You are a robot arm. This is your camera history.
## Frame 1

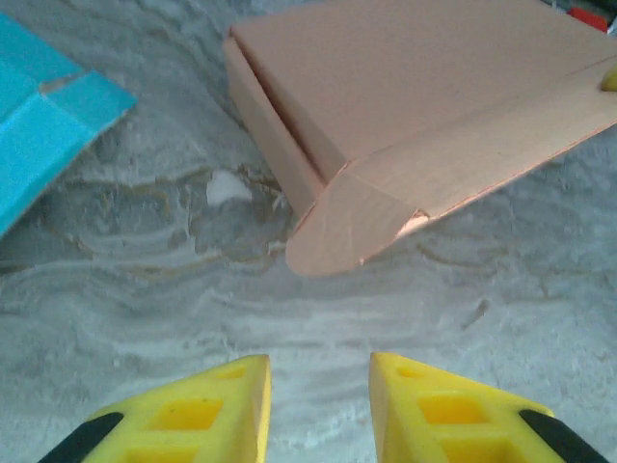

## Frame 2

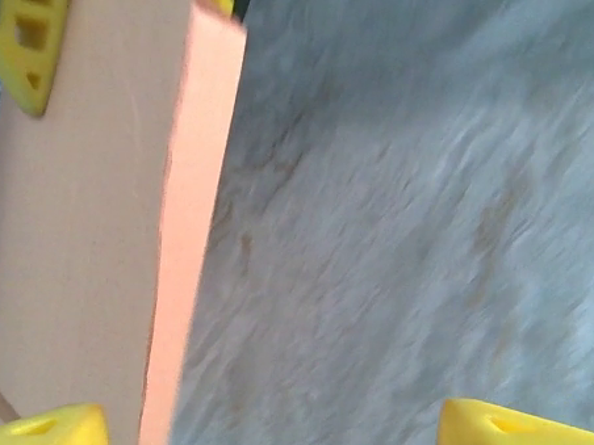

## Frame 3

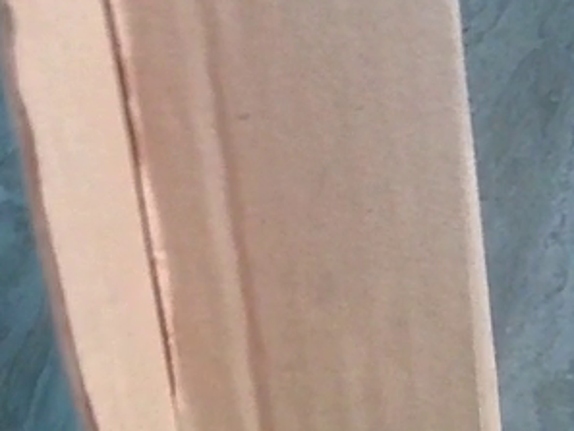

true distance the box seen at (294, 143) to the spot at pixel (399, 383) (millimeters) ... 29
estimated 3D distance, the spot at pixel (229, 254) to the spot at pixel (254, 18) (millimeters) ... 24
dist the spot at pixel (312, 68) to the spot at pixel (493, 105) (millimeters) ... 132
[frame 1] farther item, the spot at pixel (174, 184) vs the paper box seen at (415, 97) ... spot at pixel (174, 184)
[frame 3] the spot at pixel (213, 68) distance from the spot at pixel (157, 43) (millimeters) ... 6
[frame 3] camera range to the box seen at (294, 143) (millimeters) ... 78
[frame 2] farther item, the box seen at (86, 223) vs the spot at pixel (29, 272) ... spot at pixel (29, 272)
